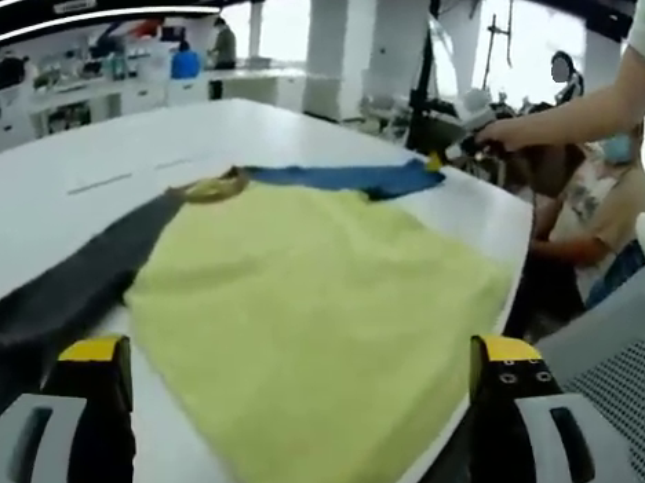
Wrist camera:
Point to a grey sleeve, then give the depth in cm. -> (53, 292), 18.9 centimetres
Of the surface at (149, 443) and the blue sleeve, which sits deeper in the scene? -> The blue sleeve
